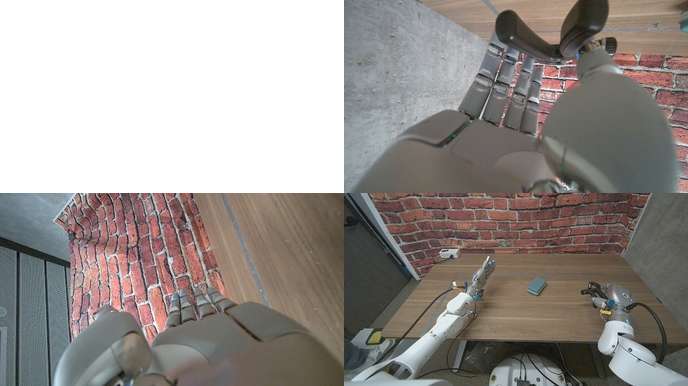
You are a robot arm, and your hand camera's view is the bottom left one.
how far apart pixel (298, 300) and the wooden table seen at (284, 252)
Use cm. I'd say 6.5 cm.
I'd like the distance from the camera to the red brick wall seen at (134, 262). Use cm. 60.2 cm, roughly.
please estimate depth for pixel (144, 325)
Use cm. Around 56.1 cm.
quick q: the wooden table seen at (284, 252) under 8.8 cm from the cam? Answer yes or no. no
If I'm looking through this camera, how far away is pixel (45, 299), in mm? Looks like 1202 mm.
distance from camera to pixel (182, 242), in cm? Looks like 57.7 cm.
